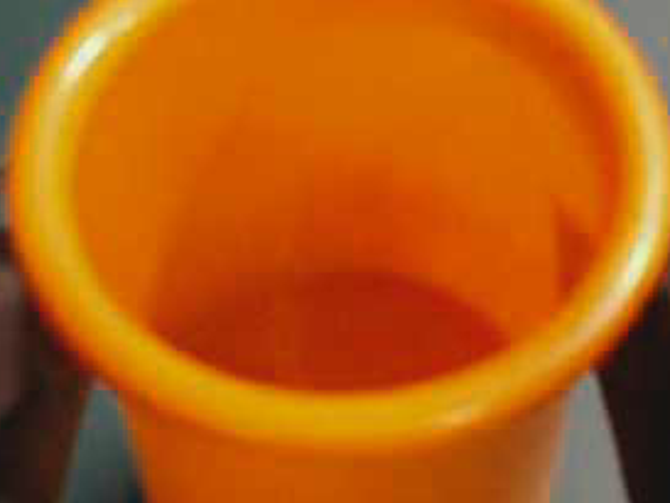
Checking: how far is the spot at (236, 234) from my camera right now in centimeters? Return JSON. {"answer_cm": 16.3}
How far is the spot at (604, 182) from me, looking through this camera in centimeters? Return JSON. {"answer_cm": 13.6}
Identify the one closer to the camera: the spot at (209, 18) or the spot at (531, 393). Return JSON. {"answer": "spot at (531, 393)"}
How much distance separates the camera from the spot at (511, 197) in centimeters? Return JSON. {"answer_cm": 15.6}
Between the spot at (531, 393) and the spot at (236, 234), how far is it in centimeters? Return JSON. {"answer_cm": 5.3}
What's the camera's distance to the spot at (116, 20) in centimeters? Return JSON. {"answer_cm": 13.7}
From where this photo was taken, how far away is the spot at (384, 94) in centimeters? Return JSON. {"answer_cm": 15.4}
